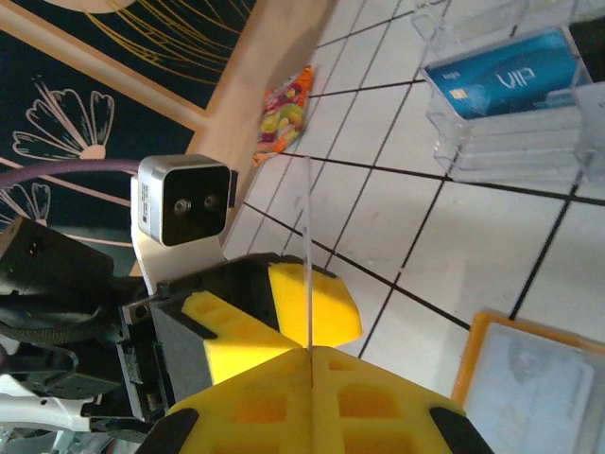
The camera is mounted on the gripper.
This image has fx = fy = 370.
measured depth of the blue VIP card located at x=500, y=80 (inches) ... 9
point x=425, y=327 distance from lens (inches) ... 11
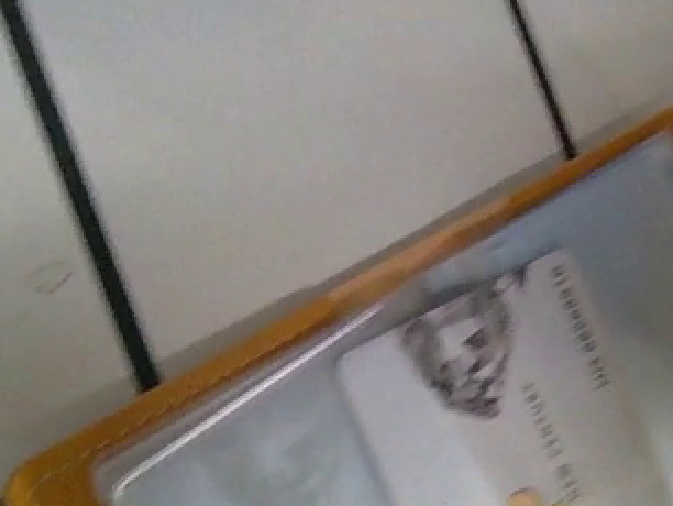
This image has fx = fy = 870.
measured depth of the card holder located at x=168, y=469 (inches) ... 5
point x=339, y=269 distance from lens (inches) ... 6
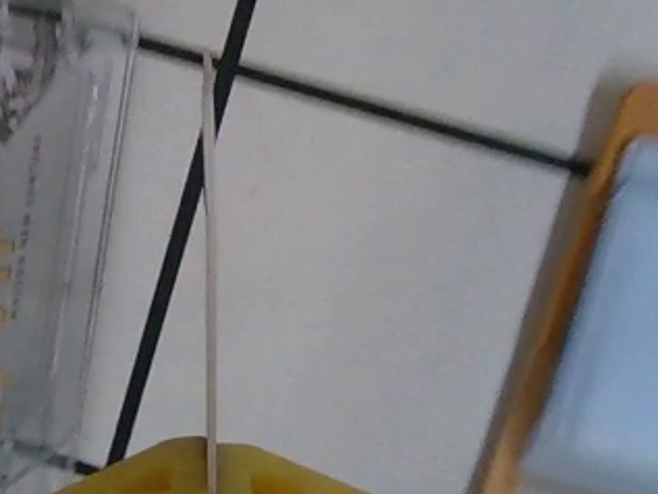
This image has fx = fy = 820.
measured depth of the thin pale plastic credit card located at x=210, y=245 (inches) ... 7
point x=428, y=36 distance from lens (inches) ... 7
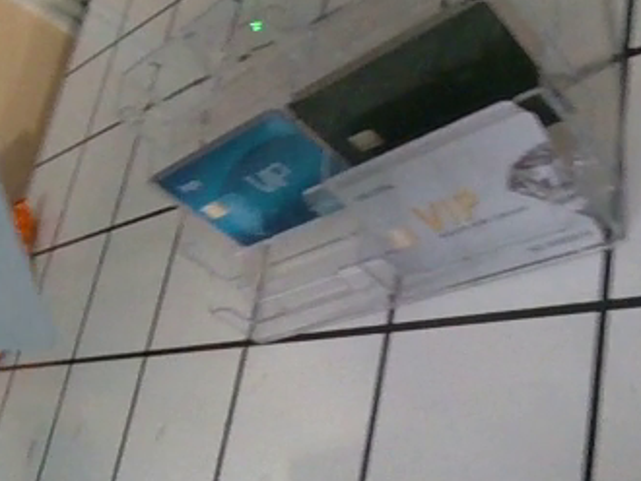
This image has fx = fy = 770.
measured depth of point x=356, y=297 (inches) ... 13
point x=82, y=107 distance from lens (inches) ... 28
